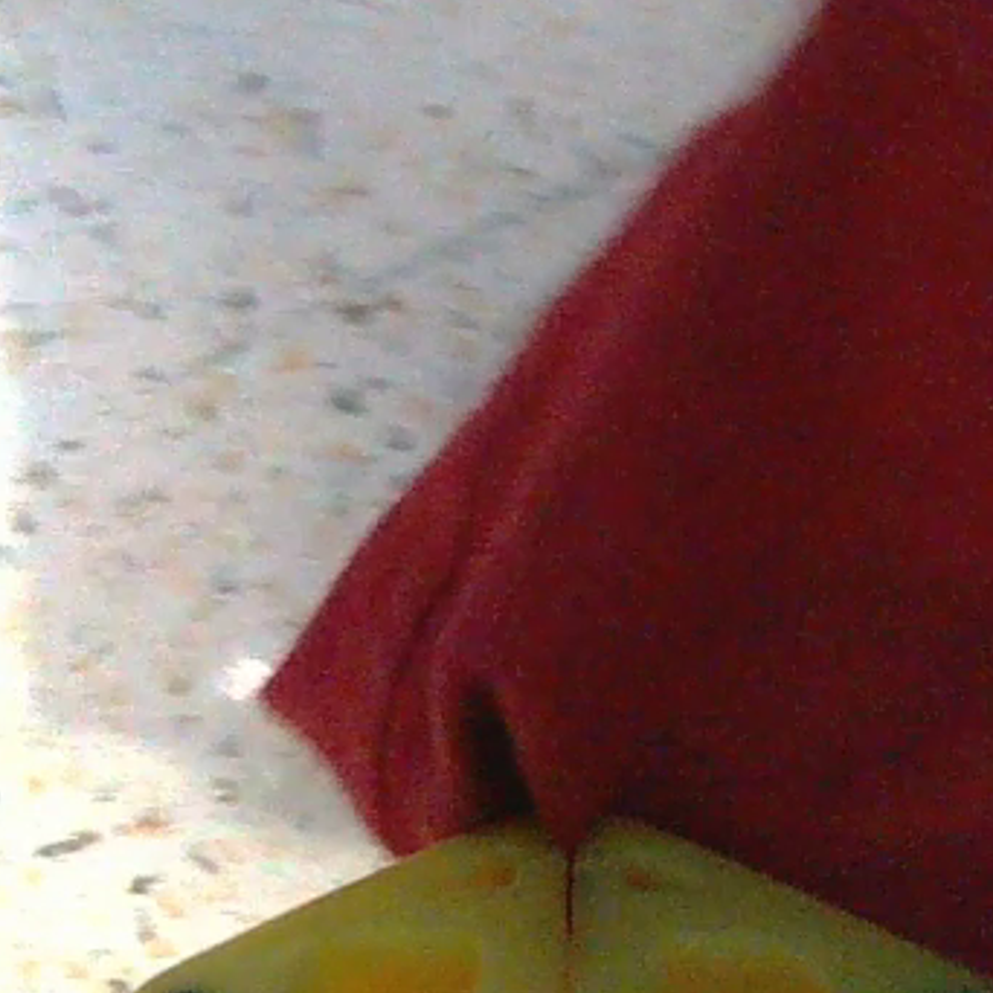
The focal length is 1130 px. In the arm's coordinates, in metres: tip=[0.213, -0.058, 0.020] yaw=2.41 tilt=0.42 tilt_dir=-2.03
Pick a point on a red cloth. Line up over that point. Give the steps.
Red cloth: pixel (953, 532)
Going straight down, the gripper lands at: (585, 818)
Offset right in the picture ≈ 0.033 m
Offset up in the picture ≈ 0.028 m
Picture right, in the arm's axes = (cos(yaw), sin(yaw)) = (cos(2.41), sin(2.41)) = (-0.744, 0.668)
Picture up, in the arm's axes = (-sin(yaw), cos(yaw)) = (-0.668, -0.744)
Move = offset right * picture right + offset up * picture up = 0.033 * (-0.744, 0.668) + 0.028 * (-0.668, -0.744) = (-0.043, 0.001) m
Goal = tip + move = (0.213, -0.058) + (-0.043, 0.001) = (0.170, -0.057) m
Length of the move = sqrt((-0.043)^2 + 0.001^2) = 0.043 m
Lined up to begin with (within 0.02 m)? 0.043 >= 0.02, so no
